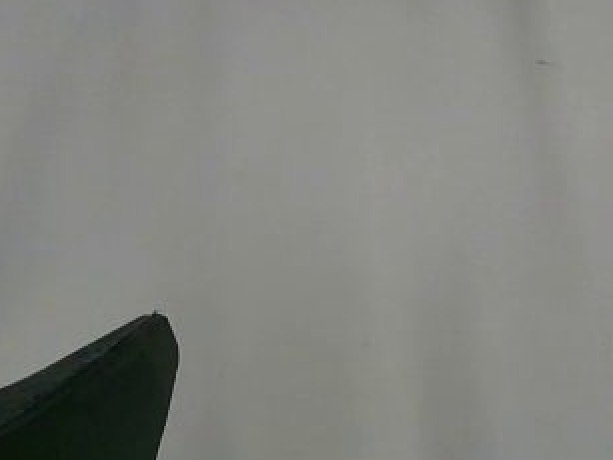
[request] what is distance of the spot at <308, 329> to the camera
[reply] about 15.8 inches
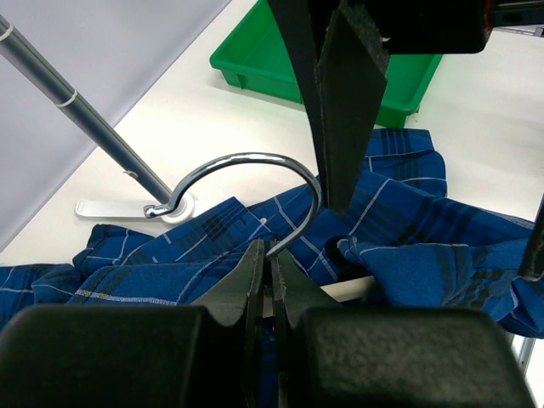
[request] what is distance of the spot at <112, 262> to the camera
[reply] about 18.2 inches
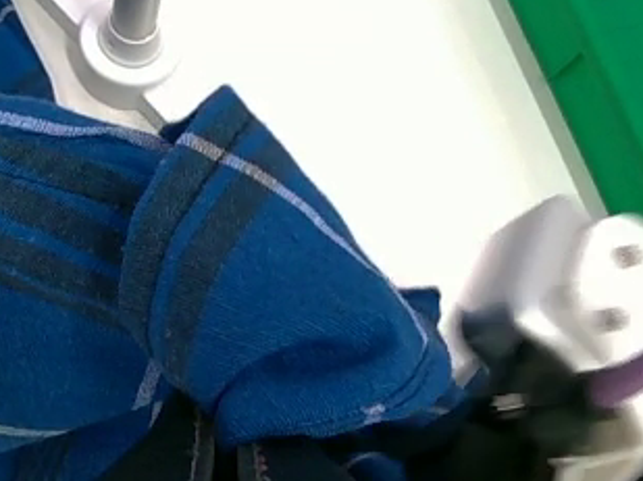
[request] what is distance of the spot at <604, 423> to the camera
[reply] about 7.1 inches
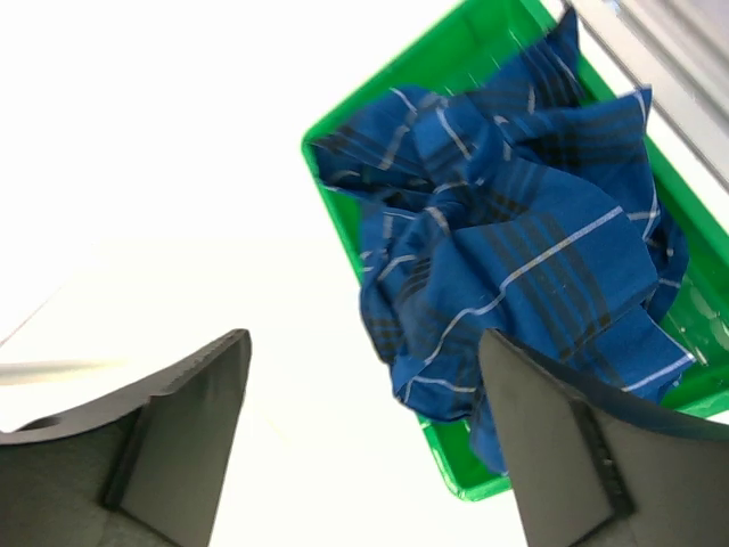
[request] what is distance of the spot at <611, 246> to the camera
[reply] about 9.7 inches
